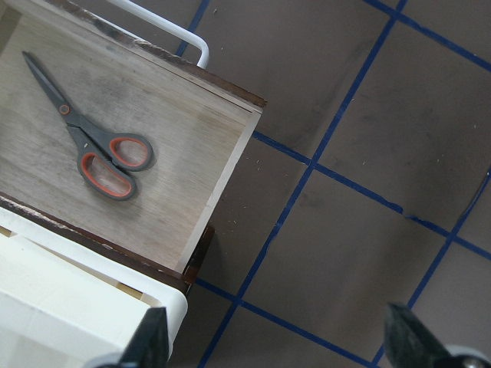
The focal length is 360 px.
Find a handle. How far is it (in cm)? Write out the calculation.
Position in the image: (100, 172)
Edges: (84, 178), (104, 157)
Span in pixels = sqrt((104 - 84)**2 + (178 - 157)**2) = 29 px
Physical span ~ 3.2 cm
Depth = focal length * physical span / span in pixels = 360 * 3.2 / 29 = 39.7 cm
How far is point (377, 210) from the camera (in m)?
0.529
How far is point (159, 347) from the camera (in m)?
0.132
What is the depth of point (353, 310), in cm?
54.8
